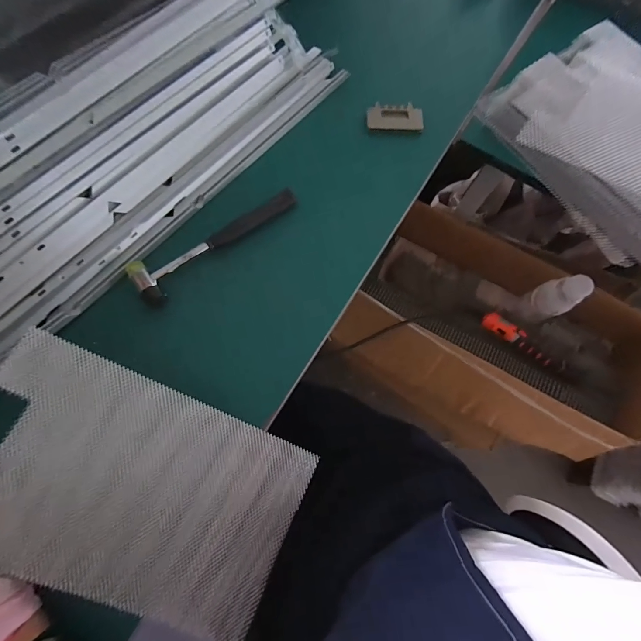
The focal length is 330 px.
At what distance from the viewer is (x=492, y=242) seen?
2.553ft

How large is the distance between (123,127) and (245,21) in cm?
23.1

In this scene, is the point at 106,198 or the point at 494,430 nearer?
the point at 106,198

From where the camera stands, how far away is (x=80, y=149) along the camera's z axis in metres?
0.375

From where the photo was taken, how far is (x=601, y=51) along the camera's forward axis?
494mm

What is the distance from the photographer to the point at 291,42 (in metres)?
0.499

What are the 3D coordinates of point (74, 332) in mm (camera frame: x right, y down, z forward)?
(-293, 15, 394)

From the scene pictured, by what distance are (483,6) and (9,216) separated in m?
0.885

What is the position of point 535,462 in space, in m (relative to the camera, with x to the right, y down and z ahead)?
(0.811, 0.535, 1.248)

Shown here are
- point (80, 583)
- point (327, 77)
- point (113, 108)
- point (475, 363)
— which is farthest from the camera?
point (475, 363)

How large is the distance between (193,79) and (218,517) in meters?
0.535

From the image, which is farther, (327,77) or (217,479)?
(327,77)

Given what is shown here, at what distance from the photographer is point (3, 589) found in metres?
0.297

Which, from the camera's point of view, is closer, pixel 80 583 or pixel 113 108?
pixel 80 583

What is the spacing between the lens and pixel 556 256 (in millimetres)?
835

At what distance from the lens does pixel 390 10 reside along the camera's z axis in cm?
69.3

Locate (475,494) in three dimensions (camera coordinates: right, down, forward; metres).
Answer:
(0.208, 0.234, 0.445)

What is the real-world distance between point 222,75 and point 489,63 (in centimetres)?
58.4

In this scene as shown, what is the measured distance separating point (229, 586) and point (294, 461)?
13.7cm

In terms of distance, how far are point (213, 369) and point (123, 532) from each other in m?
0.250

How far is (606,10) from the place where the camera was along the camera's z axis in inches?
25.25

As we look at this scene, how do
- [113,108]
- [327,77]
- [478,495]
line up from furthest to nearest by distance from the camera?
[327,77], [478,495], [113,108]

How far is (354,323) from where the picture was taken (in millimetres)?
651
